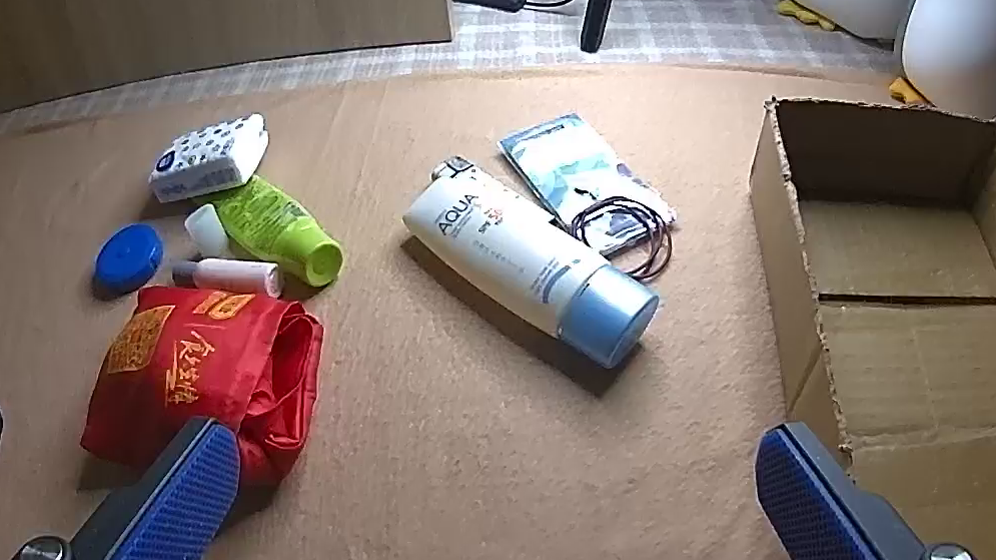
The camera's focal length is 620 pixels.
If I pad the canvas so the blue round lid ends up centred, which side needs the extra padding, left or right? left
Does hugging the left side of the frame give less or more clearance from the green tube than hugging the right side? less
If the gripper is at the image centre, which way, left or right, must it move in the image to get away from the open cardboard box near (941, 311)? left
Using top-left origin pixel coordinates, which of the tissue pack or the blue round lid has the maximum vertical coordinate? the blue round lid
Would pushing the blue cap near (607, 316) to the left, as seen from the camera, move it toward the tissue pack? yes
On which side should I place a label so it sits over the blue round lid, left or right? left
